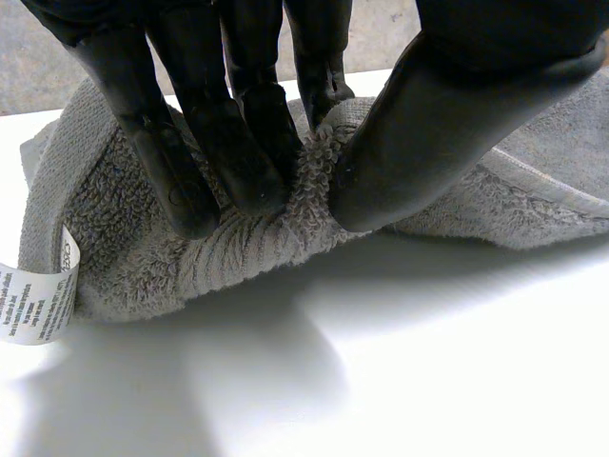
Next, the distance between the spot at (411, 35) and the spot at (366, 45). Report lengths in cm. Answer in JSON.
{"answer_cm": 13.1}
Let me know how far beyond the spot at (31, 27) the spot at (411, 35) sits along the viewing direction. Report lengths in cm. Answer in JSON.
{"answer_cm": 33.5}
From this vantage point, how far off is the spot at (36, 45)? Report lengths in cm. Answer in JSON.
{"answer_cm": 53.6}
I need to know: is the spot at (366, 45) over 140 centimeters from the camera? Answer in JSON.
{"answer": false}
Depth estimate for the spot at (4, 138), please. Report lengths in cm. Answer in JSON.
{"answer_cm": 45.8}
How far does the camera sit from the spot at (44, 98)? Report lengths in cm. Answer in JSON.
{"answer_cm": 56.6}
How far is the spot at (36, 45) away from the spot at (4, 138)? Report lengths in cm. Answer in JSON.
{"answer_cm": 17.3}
